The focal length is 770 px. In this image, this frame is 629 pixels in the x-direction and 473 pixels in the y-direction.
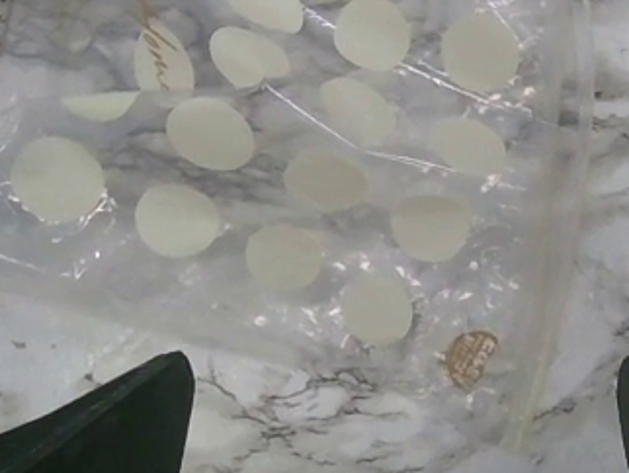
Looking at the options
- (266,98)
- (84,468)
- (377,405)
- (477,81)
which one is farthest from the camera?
(377,405)

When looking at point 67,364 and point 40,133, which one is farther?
point 67,364

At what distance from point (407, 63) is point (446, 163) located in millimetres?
44

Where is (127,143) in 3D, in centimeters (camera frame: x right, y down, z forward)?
(-6.3, -3.2, 28.0)

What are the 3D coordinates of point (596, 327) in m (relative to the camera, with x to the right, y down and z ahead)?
(0.132, 0.042, 0.342)

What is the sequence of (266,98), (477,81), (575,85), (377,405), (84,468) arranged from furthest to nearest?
1. (575,85)
2. (377,405)
3. (477,81)
4. (266,98)
5. (84,468)

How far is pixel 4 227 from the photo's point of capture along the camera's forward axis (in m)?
0.28

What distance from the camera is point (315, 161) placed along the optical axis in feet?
0.89

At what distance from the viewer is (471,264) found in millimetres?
351

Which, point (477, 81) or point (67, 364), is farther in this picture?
point (67, 364)

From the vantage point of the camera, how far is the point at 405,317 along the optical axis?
31.0cm

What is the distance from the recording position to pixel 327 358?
1.137 feet

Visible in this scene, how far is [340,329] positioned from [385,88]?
0.380 ft

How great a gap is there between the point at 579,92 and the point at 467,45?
105 millimetres

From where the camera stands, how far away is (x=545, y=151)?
1.177ft

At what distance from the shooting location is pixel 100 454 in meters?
0.11

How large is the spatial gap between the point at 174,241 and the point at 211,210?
0.02 m

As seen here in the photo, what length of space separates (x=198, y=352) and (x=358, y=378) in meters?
0.07

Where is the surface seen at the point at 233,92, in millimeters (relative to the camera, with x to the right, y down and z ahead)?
(-26, -48, 269)

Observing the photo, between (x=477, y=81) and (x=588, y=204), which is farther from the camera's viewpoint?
(x=588, y=204)

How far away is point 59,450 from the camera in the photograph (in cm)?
10.2

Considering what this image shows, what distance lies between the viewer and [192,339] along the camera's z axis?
0.35m

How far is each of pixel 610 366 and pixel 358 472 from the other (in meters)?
0.13
